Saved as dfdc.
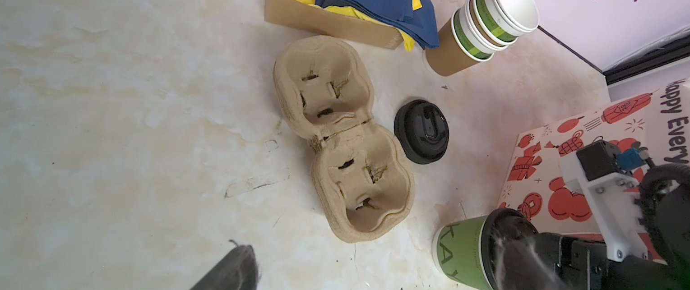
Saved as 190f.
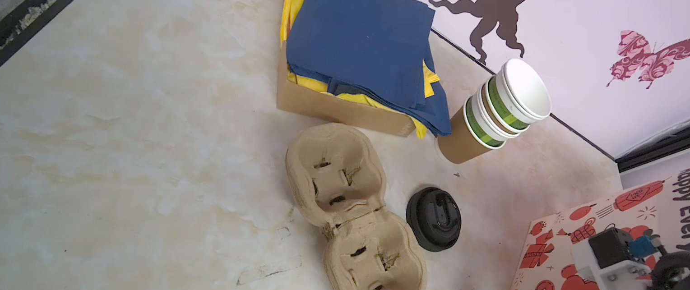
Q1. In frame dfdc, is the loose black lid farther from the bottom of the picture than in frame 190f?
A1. yes

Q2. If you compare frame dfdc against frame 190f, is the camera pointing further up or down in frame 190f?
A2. up

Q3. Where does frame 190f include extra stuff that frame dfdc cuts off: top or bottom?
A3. top

